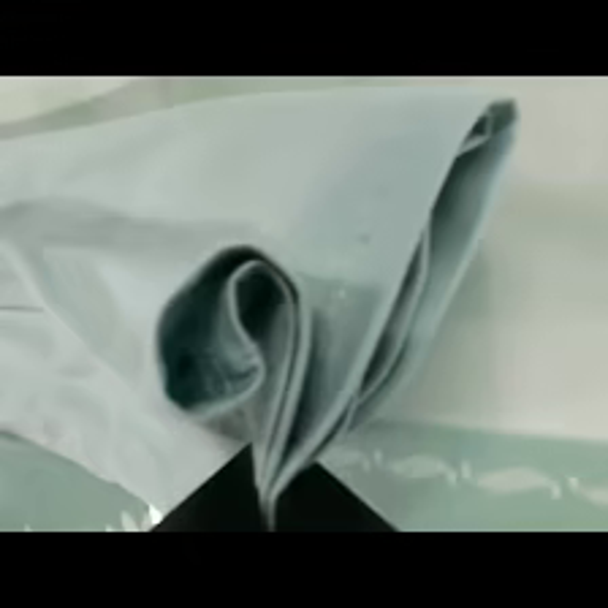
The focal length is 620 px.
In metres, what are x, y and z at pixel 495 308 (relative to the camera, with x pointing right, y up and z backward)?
(0.076, 0.010, -0.205)

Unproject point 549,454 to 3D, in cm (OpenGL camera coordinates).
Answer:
(9.6, -3.9, -21.0)

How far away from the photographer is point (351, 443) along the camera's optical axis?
0.837 ft

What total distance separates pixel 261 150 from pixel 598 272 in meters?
0.12

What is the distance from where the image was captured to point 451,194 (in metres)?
0.21

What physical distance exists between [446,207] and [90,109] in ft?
0.56

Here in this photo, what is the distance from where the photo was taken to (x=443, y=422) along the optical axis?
0.23m

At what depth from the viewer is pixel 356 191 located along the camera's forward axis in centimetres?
21.7

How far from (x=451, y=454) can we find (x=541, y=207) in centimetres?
9.6

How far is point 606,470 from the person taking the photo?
0.659 ft

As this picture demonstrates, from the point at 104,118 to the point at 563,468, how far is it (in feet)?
0.78

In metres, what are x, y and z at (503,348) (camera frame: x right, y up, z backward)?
(0.080, -0.004, -0.208)

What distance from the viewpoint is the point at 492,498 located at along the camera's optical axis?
227 millimetres

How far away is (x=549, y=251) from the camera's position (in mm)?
187

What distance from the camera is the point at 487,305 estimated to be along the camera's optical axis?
206 mm

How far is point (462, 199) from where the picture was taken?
0.21 metres

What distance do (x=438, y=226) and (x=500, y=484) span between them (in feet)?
0.31

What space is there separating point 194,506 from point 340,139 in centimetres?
14.0
